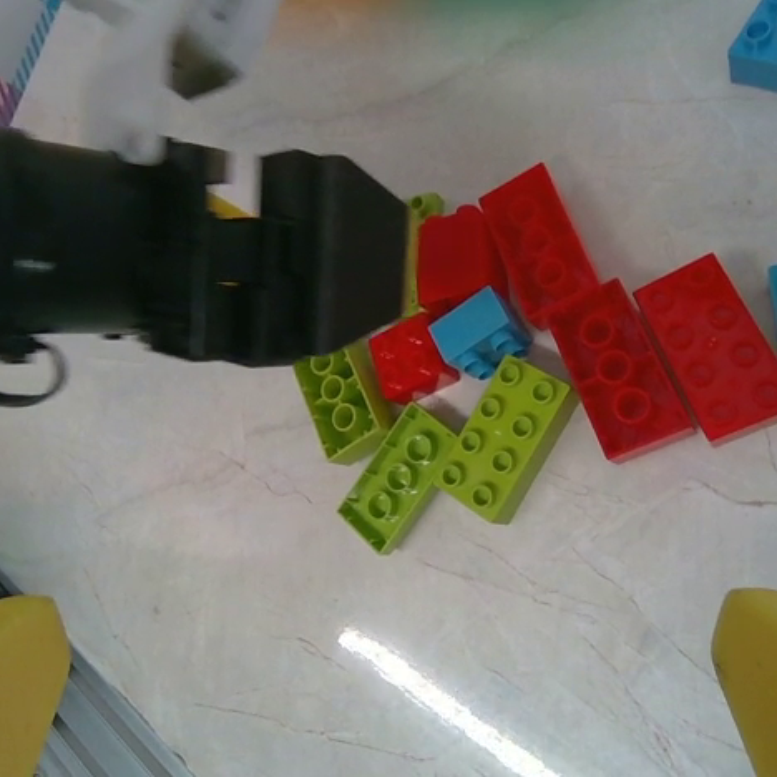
- Seen from the camera, does reaching the lime green lego near [497, 457] from its left put the hand between the small lime green brick near [339, 386] and the lime green lego near [497, 457]? Return JSON.
- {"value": "yes"}
- Of the two ends of the x-interval covering the lime green lego near [497, 457] and the small lime green brick near [339, 386], which, right or left, is set by the lime green lego near [497, 457]? Return JSON.
- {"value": "right"}
